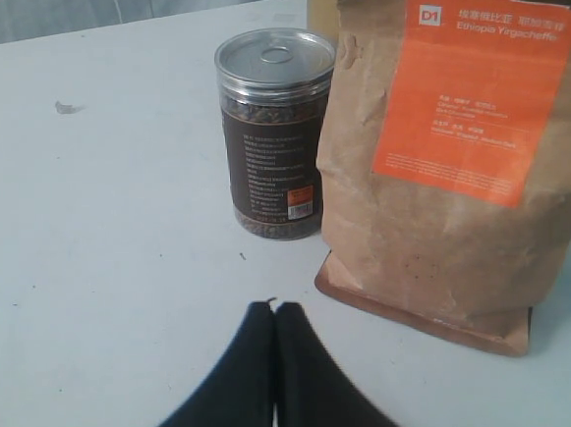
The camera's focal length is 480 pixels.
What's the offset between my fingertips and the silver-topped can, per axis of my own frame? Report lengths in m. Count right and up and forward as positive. [0.002, 0.017, 0.168]
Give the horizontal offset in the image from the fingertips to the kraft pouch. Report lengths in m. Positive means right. 0.077
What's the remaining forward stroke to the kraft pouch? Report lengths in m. 0.108
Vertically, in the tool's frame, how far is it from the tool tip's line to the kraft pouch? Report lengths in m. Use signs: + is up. 0.015
